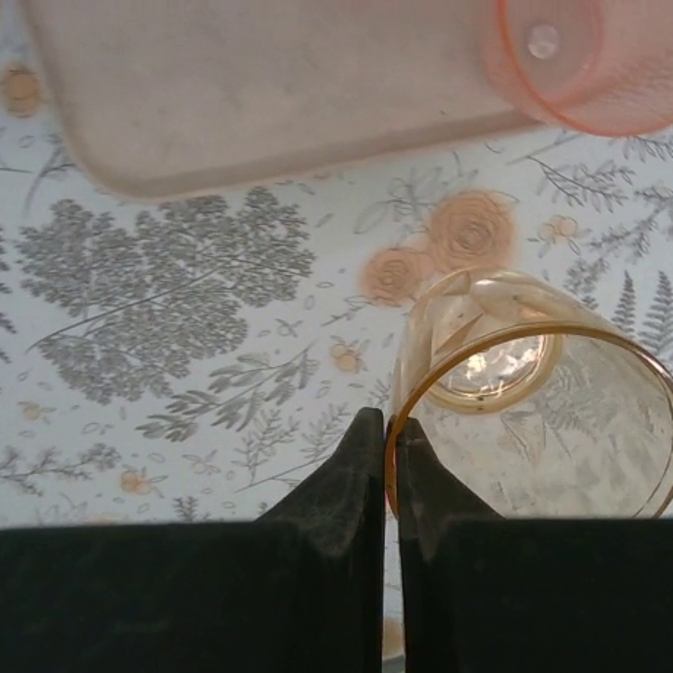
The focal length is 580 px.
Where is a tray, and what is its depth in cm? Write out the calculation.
Pixel: (180, 98)
Edge pixels: (50, 100), (502, 100)
Size in the image = 502 - 50 = 452 px
Physical size ≈ 20.1 cm
Distance from the camera = focal length * physical size / size in the image = 580 * 20.1 / 452 = 25.8 cm
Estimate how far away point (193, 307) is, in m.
0.29
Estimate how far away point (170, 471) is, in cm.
32.7
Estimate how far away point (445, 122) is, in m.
0.26
